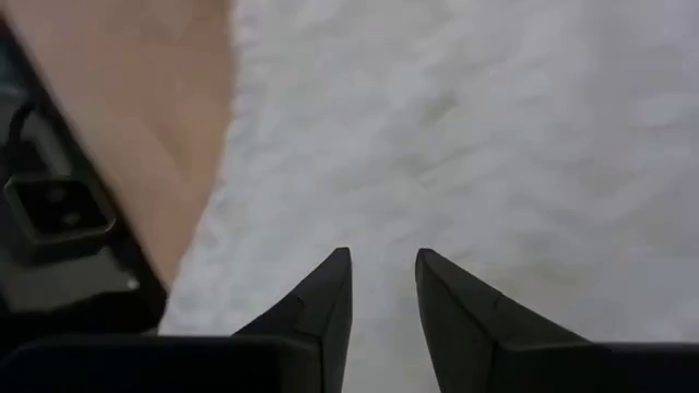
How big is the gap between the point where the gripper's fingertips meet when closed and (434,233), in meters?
0.06

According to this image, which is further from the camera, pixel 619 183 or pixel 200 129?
pixel 200 129

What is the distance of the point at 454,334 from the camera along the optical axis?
0.07 m

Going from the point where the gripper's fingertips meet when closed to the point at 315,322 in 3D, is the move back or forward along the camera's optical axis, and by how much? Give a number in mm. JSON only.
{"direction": "back", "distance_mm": 48}

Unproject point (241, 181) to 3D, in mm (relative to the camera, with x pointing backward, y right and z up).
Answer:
(-192, -60, 9)

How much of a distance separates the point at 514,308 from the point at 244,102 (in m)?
0.17

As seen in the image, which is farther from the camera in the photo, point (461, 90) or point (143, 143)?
point (143, 143)

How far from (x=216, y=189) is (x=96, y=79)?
0.407 feet

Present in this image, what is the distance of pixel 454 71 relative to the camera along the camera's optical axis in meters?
0.15

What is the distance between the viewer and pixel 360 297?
17.2cm

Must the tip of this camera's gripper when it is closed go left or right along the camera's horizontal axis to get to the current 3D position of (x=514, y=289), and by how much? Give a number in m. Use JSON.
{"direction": "right", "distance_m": 0.058}

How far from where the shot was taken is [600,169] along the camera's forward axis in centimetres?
13.6

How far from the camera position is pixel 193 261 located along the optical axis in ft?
0.70

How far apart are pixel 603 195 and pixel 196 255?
21.0 centimetres

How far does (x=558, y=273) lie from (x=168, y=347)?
15.0 cm

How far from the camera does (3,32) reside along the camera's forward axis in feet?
0.85

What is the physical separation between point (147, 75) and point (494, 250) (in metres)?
0.22

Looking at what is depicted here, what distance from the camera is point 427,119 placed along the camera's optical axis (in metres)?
0.16

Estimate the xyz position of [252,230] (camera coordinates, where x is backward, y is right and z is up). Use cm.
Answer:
(-19.2, -5.4, -1.8)

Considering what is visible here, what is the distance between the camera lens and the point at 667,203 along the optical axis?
0.423 feet

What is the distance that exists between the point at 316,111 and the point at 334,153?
0.02m

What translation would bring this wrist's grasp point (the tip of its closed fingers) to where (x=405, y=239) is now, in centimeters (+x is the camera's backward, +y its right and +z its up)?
(-5.4, 1.4, -0.1)

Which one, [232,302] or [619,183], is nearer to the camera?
[619,183]

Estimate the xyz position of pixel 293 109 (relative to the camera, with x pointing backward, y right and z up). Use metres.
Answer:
(-0.182, -0.030, 0.046)

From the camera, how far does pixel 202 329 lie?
211 mm
